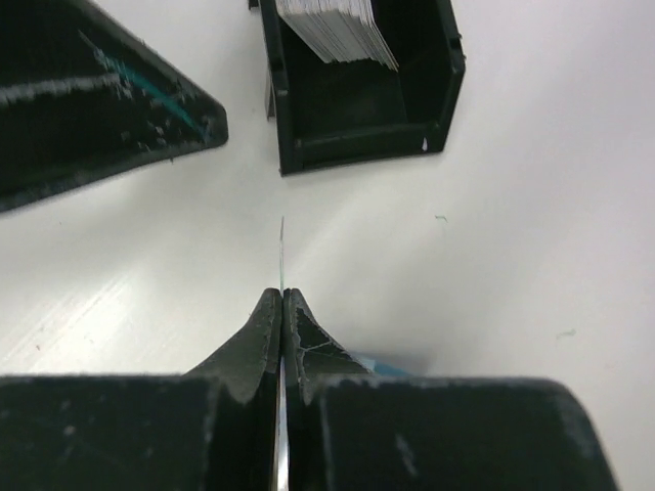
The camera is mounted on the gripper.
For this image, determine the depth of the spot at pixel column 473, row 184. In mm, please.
362 millimeters

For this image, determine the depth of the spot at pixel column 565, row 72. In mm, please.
383 millimeters

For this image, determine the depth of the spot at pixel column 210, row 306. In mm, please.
320 millimeters

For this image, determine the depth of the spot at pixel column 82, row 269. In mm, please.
306 millimeters

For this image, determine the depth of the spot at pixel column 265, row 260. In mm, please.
330 millimeters

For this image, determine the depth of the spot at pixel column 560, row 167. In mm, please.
376 millimeters

